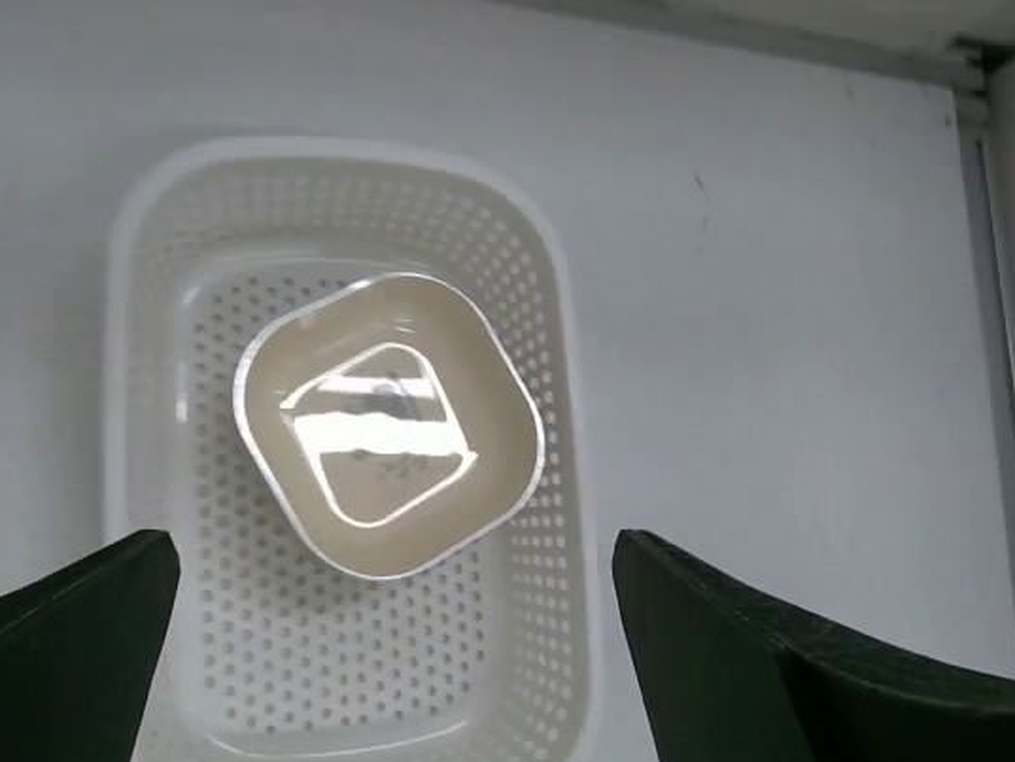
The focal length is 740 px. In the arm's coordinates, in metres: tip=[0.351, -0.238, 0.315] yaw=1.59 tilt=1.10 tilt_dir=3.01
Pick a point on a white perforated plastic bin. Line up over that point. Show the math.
White perforated plastic bin: pixel (337, 717)
Spot straight below the gripper: (274, 583)
Gap right in the image ≈ 0.038 m
Gap up in the image ≈ -0.076 m
Image right, in the arm's axes = (cos(yaw), sin(yaw)) = (cos(1.59), sin(1.59)) = (-0.019, 1.000)
Image up, in the arm's axes = (-sin(yaw), cos(yaw)) = (-1.000, -0.019)
Move = gap right × image right + gap up × image up = 0.038 × (-0.019, 1.000) + (-0.076) × (-1.000, -0.019) = (0.075, 0.039) m
Target = tip + move = (0.351, -0.238) + (0.075, 0.039) = (0.426, -0.199) m
Length of the move = √(0.075² + 0.039²) = 0.085 m
Lined up before the move (within 0.02 m)? 0.085 ≥ 0.02, so no
